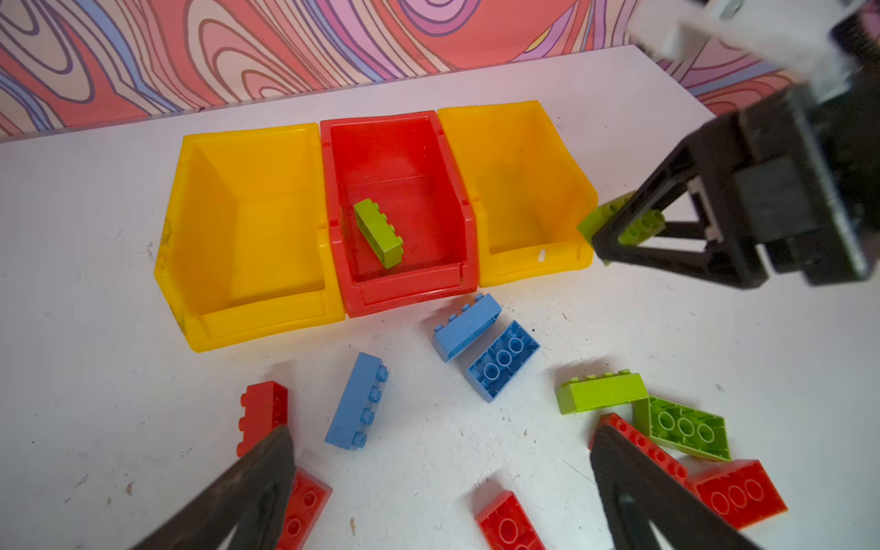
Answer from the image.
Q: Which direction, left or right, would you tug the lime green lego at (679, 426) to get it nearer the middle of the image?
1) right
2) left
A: 2
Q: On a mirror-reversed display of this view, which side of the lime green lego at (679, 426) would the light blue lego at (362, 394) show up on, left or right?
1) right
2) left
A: 1
